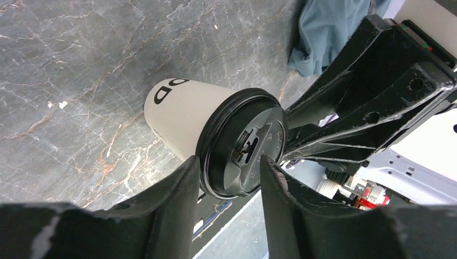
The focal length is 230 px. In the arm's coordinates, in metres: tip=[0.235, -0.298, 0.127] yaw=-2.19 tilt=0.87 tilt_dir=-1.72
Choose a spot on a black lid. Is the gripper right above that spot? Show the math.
Black lid: at (243, 135)
Going straight down, the gripper lands at: (225, 157)
Gap right in the picture ~ 0.012 m
Gap up in the picture ~ 0.013 m
Picture right, in the arm's axes = (cos(yaw), sin(yaw)) = (cos(-2.19), sin(-2.19)) = (-0.580, -0.814)
Picture up, in the arm's axes = (-sin(yaw), cos(yaw)) = (0.814, -0.580)
Move = gap right * picture right + gap up * picture up = 0.012 * (-0.580, -0.814) + 0.013 * (0.814, -0.580) = (0.004, -0.017) m
Target = tip + move = (0.235, -0.298) + (0.004, -0.017) = (0.239, -0.315) m
Distance to move = sqrt(0.004**2 + (-0.017)**2) = 0.017 m
Lined up (within 0.02 m)? 0.017 < 0.02, so yes
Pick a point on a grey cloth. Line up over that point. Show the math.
Grey cloth: at (330, 17)
Going straight down, the gripper lands at: (225, 157)
Gap right in the picture ~ 0.293 m
Gap up in the picture ~ 0.063 m
Picture right, in the arm's axes = (cos(yaw), sin(yaw)) = (cos(-2.19), sin(-2.19)) = (-0.580, -0.814)
Picture up, in the arm's axes = (-sin(yaw), cos(yaw)) = (0.814, -0.580)
Move = gap right * picture right + gap up * picture up = 0.293 * (-0.580, -0.814) + 0.063 * (0.814, -0.580) = (-0.119, -0.275) m
Target = tip + move = (0.235, -0.298) + (-0.119, -0.275) = (0.116, -0.573) m
Distance to move = sqrt((-0.119)**2 + (-0.275)**2) = 0.300 m
Lined up to begin with (within 0.02 m)? 0.300 >= 0.02, so no
